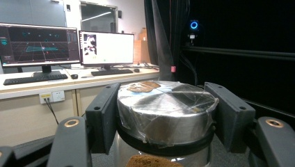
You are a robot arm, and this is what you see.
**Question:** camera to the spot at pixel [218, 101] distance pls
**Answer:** 8.4 cm

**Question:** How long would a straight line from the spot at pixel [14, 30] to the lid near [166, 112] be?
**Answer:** 166.0 cm

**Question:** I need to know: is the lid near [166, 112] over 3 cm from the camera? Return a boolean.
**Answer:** true

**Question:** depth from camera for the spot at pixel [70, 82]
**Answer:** 129.0 cm

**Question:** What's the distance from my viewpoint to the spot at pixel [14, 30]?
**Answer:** 123.1 cm

